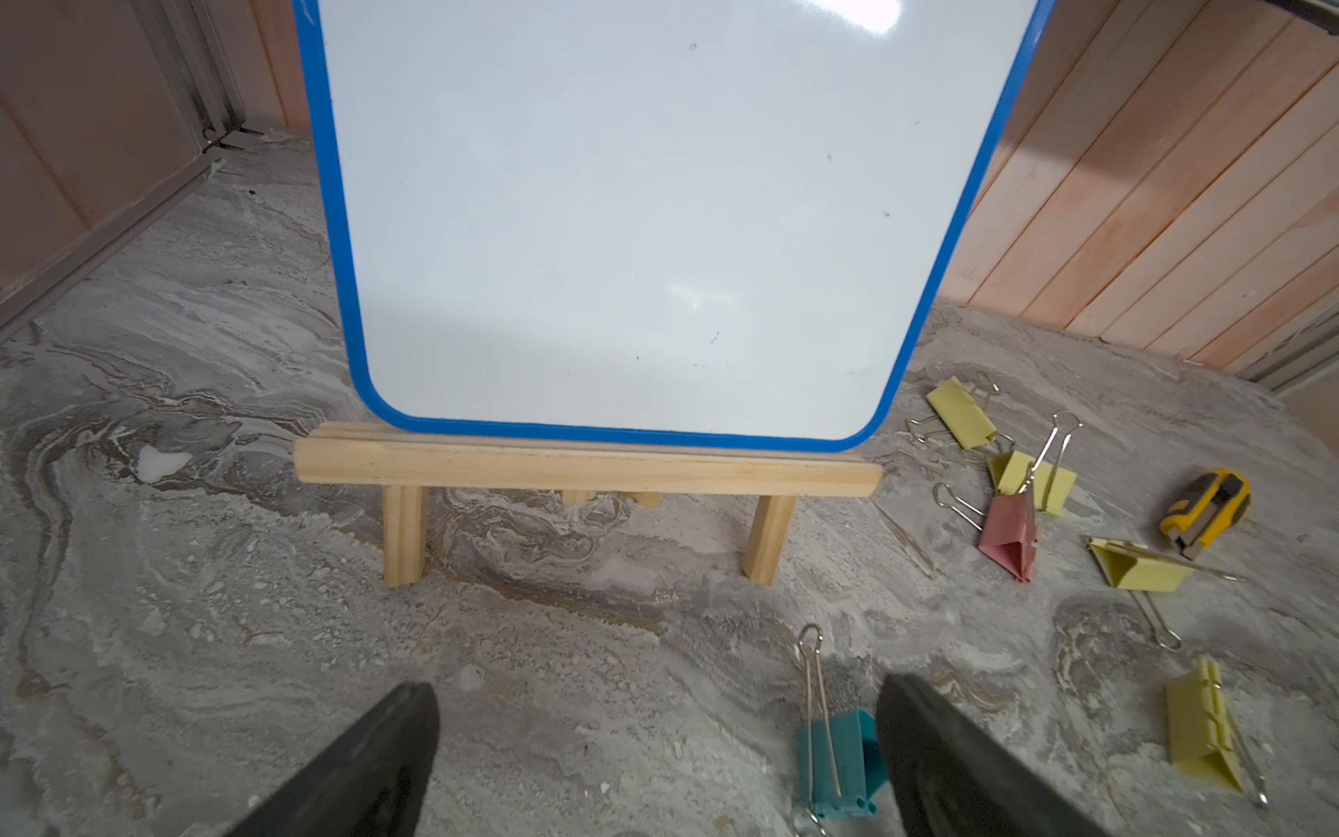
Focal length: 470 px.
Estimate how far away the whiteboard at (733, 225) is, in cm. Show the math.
Actual span ≈ 20.7 cm
Opposite edges: (328, 225), (962, 225)
Span in the image = 962 − 328 = 634 px
Depth = focal length × actual span ÷ span in the image = 470 × 20.7 ÷ 634 = 15.3 cm
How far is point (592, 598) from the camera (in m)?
0.228
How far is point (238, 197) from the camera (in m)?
0.337
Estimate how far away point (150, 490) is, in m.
0.211
